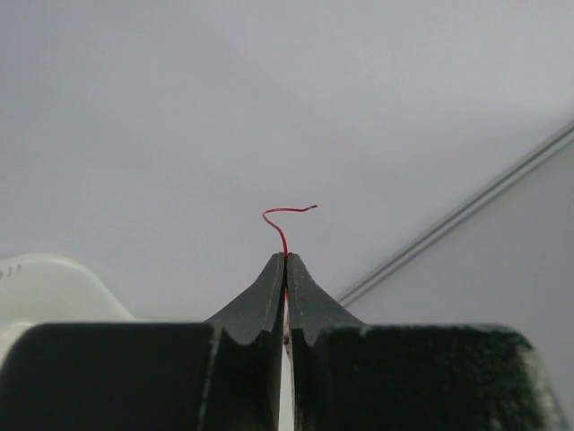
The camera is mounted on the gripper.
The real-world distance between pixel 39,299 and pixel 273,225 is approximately 15.7 inches.
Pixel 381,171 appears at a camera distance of 24.7 inches.
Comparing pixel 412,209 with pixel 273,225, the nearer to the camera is pixel 273,225.
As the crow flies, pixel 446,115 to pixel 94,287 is 25.6 inches.
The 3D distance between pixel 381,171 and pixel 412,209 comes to 6.7 inches.
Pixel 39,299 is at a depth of 22.5 inches.
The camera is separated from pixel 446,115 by 22.7 inches.
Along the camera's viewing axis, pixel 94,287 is 22.9 inches out.
